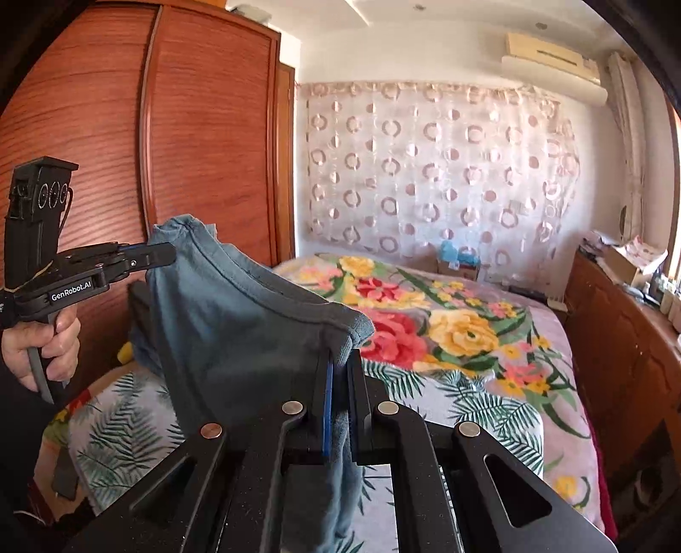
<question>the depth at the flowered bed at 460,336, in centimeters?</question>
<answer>90.6cm.</answer>
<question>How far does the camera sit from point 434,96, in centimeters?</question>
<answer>148.2cm.</answer>
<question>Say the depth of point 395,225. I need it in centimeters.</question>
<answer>203.8cm.</answer>
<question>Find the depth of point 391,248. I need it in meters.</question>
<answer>2.126m.</answer>
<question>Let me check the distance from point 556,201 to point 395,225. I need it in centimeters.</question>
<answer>131.0cm.</answer>
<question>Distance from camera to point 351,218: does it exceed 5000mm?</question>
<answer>No.</answer>
